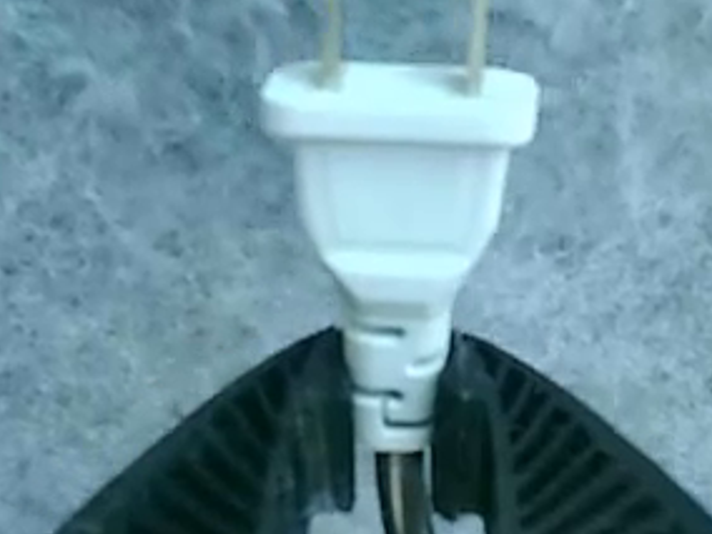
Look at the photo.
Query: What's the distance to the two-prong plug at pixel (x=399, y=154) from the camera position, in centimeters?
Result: 10.4
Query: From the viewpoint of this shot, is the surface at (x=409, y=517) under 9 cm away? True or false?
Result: false
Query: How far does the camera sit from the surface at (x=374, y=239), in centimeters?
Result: 11.0
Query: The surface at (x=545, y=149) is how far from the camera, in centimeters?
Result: 14.6
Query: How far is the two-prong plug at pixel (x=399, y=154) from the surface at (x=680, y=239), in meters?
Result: 0.059
